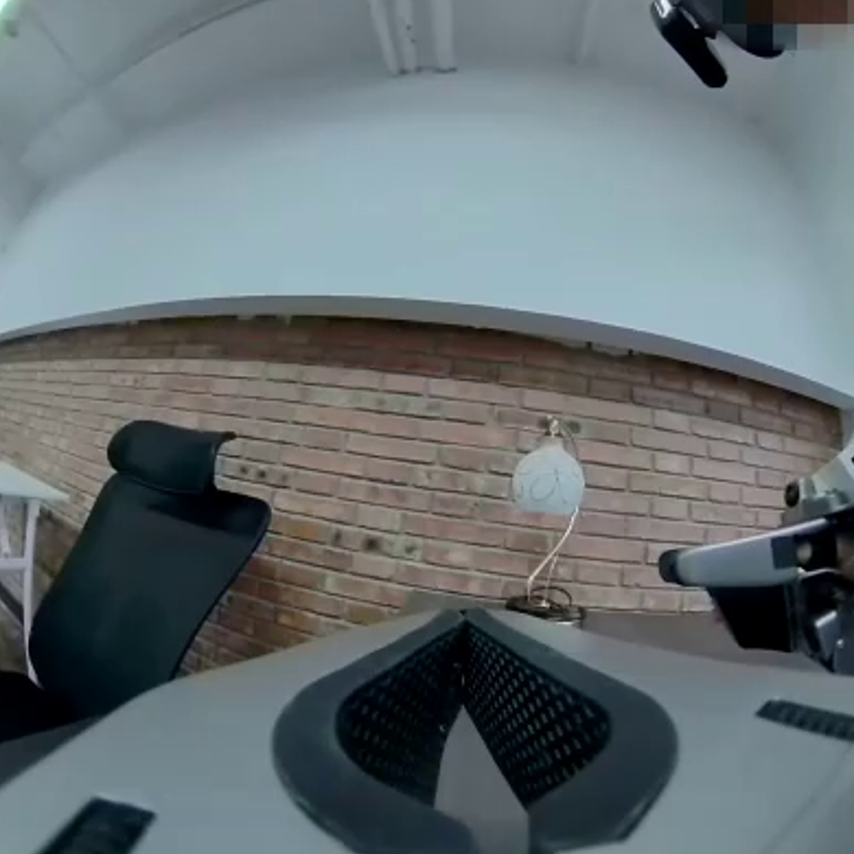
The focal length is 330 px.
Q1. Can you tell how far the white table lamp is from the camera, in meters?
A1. The camera is separated from the white table lamp by 0.560 m.

